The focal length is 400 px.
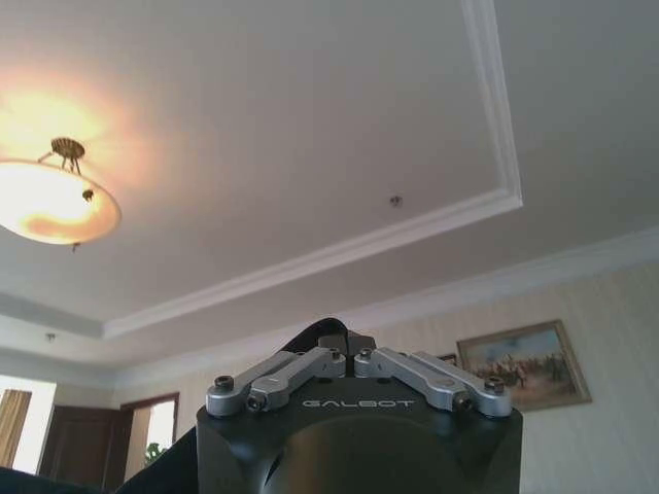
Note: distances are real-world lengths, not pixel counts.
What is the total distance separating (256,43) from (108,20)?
0.527 meters

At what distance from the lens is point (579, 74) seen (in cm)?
168.9

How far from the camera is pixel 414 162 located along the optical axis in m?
2.210

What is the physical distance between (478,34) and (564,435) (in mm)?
2507

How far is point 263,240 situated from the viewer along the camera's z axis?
2.766 m

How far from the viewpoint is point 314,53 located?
1607mm

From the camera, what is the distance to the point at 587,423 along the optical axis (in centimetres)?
258.1

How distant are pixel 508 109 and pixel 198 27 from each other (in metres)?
1.359

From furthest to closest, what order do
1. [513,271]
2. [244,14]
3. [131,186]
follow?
1. [513,271]
2. [131,186]
3. [244,14]

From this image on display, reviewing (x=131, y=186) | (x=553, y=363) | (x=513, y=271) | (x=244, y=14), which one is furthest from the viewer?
(x=513, y=271)

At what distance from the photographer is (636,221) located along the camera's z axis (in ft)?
8.953

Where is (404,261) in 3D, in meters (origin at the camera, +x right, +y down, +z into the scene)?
(0.574, 0.088, 2.939)

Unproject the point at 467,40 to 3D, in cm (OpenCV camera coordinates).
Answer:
(57.6, -84.5, 161.4)

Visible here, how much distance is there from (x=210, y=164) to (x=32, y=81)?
79.3cm

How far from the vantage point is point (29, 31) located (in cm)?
144.5

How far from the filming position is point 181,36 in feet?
4.941

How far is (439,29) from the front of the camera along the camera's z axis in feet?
5.133

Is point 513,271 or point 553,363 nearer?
point 553,363

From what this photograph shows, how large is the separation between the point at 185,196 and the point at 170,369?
2903 millimetres

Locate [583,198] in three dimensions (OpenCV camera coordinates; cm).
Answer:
(158.1, -31.8, 245.1)

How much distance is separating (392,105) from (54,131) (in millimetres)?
1561

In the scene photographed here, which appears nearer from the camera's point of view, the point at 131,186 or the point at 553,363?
the point at 131,186

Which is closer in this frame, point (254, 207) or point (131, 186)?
point (131, 186)
